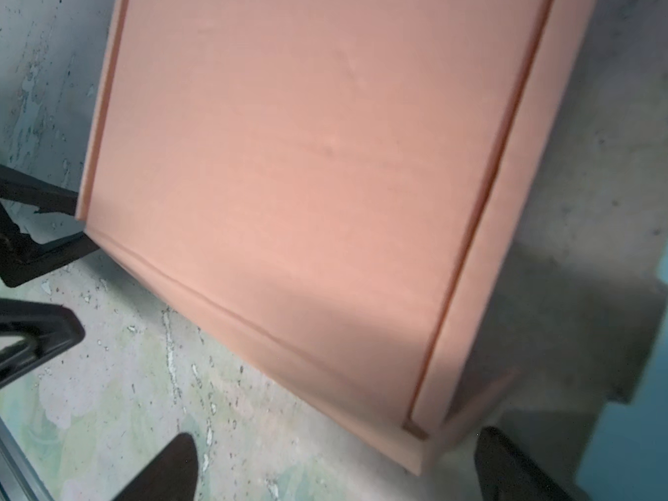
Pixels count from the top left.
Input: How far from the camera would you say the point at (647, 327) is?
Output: Approximately 8.2 cm
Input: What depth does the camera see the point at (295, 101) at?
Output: Approximately 8.6 cm
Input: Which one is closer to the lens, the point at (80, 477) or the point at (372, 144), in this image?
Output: The point at (372, 144)
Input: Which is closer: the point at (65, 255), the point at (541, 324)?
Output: The point at (541, 324)
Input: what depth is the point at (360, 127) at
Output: Approximately 7.7 cm
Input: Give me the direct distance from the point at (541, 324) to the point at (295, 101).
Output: Approximately 8.7 cm
